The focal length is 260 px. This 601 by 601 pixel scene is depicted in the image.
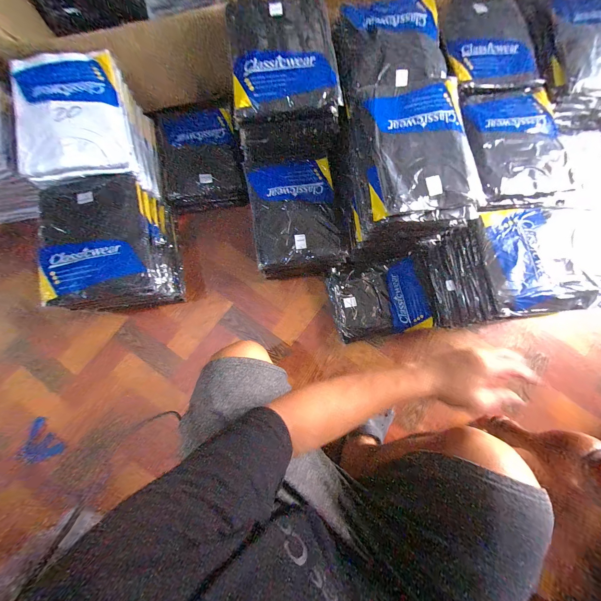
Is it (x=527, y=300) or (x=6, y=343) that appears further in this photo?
(x=6, y=343)

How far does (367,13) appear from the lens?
57.8 centimetres

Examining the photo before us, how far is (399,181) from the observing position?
1.641ft

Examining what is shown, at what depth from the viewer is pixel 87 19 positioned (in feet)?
2.664

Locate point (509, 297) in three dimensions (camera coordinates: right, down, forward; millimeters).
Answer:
(398, -5, 494)

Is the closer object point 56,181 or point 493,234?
point 493,234

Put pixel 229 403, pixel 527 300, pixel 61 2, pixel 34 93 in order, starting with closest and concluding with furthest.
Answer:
pixel 229 403 < pixel 527 300 < pixel 34 93 < pixel 61 2

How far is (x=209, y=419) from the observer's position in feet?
1.318

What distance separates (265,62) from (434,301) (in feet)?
2.286

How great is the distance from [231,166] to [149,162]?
0.227m

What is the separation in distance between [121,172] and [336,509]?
0.794m

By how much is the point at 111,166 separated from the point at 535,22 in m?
1.121

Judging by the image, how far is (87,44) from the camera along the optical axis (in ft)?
2.868

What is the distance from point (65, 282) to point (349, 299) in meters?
0.667

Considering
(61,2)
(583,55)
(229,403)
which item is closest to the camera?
(229,403)

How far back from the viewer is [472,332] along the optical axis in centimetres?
80.7

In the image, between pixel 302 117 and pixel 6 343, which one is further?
pixel 6 343

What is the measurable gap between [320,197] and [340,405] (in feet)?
1.678

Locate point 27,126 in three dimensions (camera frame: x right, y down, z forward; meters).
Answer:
(-0.593, -0.378, 0.564)

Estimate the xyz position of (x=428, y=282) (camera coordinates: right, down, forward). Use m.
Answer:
(0.365, -0.051, 0.739)

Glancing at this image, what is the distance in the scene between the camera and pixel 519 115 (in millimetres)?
605

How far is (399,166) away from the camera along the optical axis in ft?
1.660

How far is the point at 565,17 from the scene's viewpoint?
650 mm
